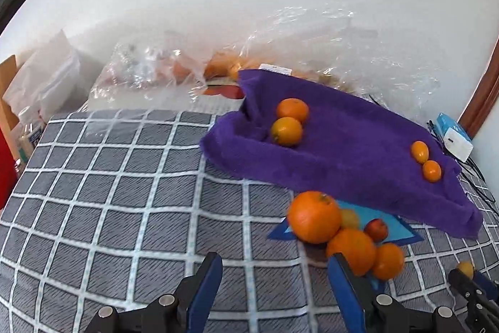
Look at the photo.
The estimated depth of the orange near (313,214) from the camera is 16cm.
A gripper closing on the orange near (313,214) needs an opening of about 4cm.
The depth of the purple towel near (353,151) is 27cm.
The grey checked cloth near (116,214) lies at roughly 15cm from the camera.
